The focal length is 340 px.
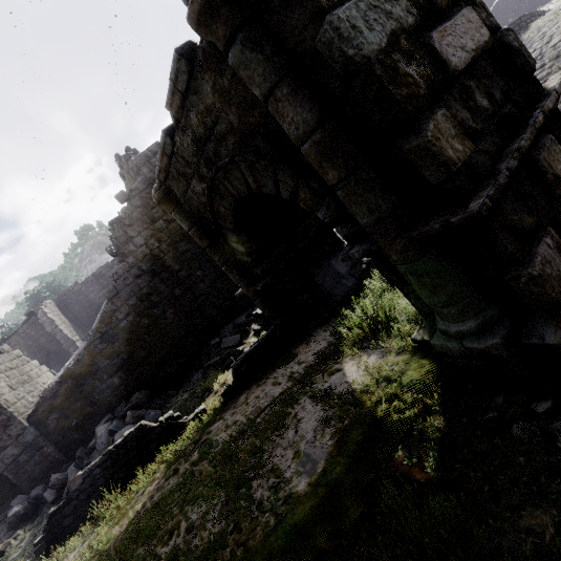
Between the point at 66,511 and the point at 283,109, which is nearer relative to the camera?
the point at 283,109

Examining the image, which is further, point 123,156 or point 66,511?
point 123,156

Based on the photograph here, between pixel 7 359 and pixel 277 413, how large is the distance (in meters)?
14.3

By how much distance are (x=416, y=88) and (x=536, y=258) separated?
86.1 inches

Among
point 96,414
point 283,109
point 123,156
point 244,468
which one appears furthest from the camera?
point 123,156

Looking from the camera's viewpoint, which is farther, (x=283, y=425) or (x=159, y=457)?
(x=159, y=457)

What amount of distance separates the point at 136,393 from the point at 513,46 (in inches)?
516

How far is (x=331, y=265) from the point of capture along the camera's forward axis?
924 centimetres

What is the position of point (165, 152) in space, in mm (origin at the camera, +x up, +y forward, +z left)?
(2734, 6966, 2452)

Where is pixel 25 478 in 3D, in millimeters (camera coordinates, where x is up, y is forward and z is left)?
(-6186, 10917, 8002)

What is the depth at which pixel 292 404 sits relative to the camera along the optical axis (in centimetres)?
605

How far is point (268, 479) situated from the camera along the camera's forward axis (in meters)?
4.69

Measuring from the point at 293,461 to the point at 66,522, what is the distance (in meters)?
5.69

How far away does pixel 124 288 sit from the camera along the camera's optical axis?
12548mm

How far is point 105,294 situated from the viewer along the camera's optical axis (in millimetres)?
12283

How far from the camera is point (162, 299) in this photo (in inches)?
511

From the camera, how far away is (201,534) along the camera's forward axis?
4.58 meters

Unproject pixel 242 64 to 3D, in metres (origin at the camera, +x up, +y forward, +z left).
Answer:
(2.36, 3.51, 0.41)

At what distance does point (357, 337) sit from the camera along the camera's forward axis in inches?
257

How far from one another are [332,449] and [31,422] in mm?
11343

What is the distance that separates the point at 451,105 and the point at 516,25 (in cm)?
1784

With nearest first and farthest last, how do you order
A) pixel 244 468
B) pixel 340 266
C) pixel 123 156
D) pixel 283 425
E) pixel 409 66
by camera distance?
1. pixel 409 66
2. pixel 244 468
3. pixel 283 425
4. pixel 340 266
5. pixel 123 156

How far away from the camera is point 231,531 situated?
14.2ft
